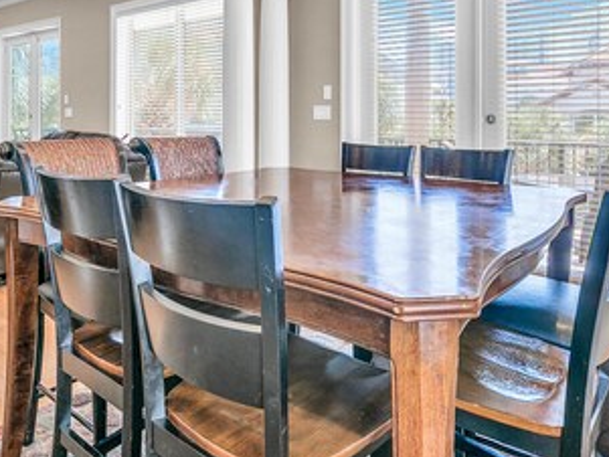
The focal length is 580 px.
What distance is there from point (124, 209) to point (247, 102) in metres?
3.03

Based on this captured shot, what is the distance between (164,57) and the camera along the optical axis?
17.2ft

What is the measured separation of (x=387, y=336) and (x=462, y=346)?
0.50m

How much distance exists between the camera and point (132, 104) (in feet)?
18.3

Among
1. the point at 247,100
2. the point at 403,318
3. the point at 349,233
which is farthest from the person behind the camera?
the point at 247,100

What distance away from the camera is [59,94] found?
20.8ft

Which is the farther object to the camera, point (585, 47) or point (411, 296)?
point (585, 47)

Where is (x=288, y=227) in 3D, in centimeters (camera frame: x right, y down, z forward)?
(-4, -1, 127)

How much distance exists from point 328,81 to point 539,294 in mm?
2717

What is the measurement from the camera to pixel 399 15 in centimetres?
370

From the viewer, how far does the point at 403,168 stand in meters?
2.50

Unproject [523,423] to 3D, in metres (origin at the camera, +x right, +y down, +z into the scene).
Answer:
(0.38, 0.34, 1.03)

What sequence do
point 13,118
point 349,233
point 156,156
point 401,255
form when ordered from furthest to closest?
point 13,118 → point 156,156 → point 349,233 → point 401,255

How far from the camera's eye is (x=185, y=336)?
0.92m

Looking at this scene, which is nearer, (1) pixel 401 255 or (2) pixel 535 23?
(1) pixel 401 255

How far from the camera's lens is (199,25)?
16.3ft

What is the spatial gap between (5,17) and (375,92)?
5.50m

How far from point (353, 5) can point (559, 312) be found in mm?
2967

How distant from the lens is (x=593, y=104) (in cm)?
305

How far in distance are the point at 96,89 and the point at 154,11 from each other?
1109 millimetres

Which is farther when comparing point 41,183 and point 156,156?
point 156,156

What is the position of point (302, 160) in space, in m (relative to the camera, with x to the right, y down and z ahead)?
(-0.02, -0.51, 4.19)

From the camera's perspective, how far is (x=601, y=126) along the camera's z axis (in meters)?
3.04
